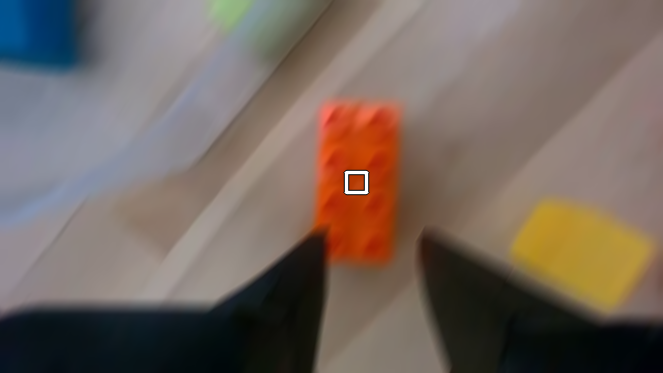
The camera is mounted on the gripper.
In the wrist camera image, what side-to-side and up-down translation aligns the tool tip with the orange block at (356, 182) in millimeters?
1 mm left / 13 mm up.
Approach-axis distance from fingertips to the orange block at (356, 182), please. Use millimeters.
28 mm.
